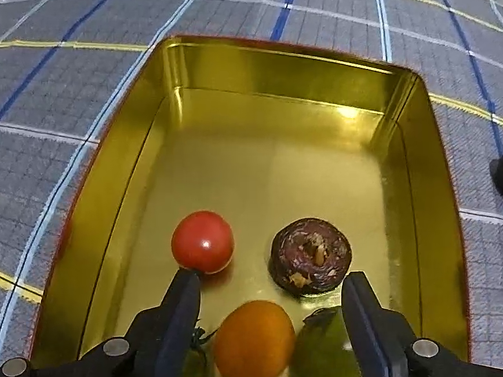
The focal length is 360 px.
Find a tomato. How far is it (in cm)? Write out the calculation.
Pixel: (203, 241)
Opposite edges: (172, 233), (233, 249)
Size in pixels = √((233 - 172)² + (249 - 233)²) = 63 px
Real size ≈ 3.0 cm
Depth = focal length · real size / size in pixels = 360 · 3.0 / 63 = 17.1 cm
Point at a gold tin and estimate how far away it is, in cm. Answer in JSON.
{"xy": [279, 65], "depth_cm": 22.8}
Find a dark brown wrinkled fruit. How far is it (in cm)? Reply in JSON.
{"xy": [310, 254], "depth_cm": 16.5}
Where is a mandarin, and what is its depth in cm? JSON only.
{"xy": [255, 343], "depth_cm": 13.5}
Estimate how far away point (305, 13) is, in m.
0.33
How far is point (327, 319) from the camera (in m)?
0.14
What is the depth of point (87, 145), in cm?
22.2
